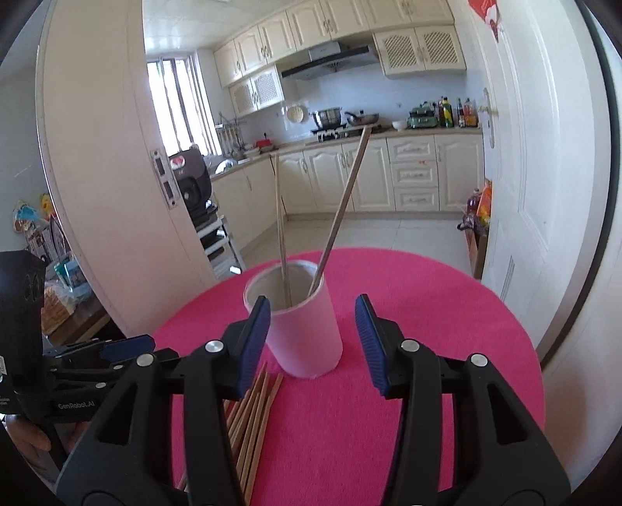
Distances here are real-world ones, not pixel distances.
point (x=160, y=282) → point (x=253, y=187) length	1.72 m.
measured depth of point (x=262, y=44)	1.73 m.
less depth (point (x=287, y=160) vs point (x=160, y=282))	Point (x=160, y=282).
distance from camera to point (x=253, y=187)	2.04 m.
